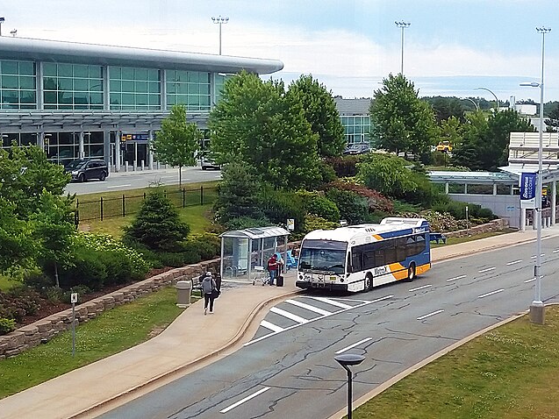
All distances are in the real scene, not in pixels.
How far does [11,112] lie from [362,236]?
3901cm

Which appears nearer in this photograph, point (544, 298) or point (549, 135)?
point (544, 298)

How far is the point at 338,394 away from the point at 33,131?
57.7m

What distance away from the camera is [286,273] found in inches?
1771

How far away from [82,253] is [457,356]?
14.2 meters

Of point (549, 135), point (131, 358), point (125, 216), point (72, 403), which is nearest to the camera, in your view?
point (72, 403)

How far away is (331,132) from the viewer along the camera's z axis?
71161 millimetres

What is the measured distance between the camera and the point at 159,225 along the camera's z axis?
41051 mm

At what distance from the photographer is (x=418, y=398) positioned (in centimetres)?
2250

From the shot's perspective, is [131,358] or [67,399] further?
[131,358]

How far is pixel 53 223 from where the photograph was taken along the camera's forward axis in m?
31.4

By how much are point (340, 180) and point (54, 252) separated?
38052mm

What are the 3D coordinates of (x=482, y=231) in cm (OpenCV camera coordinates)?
(1411, 156, 6744)

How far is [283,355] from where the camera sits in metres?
27.6

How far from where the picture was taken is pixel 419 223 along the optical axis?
46.0 meters

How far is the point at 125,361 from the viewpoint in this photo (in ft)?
85.4

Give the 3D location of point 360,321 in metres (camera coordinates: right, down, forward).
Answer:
(2.78, 3.86, 33.34)

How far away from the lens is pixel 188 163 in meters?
64.6

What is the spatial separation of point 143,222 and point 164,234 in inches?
40.8

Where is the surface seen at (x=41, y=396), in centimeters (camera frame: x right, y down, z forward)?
(-548, 432, 2222)

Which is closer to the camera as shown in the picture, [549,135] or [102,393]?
[102,393]

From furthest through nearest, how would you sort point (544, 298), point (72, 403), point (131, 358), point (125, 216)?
point (125, 216) → point (544, 298) → point (131, 358) → point (72, 403)

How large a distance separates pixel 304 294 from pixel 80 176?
3223 cm
